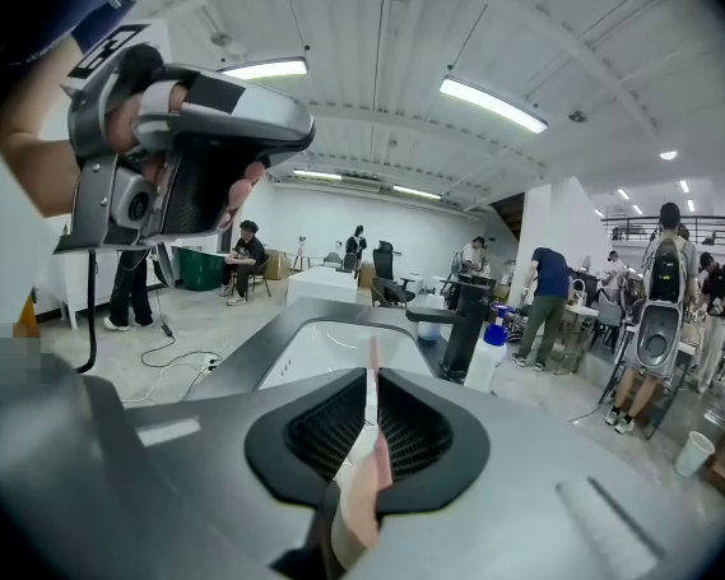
> Using depth, how far is the point at (380, 251) from the point at (455, 329)?
About 8.5 feet
> How far does the point at (503, 139) lie from the point of view of this shot?
About 6.1 feet
> I want to know how far the point at (478, 199) is from the camera.
About 12.5 feet
> Let me know the depth of the point at (380, 251).
About 9.4 feet
> Find the depth of the point at (203, 342).
About 5.2 feet
> How far back from the lens is the point at (455, 329)?
About 1.2 feet
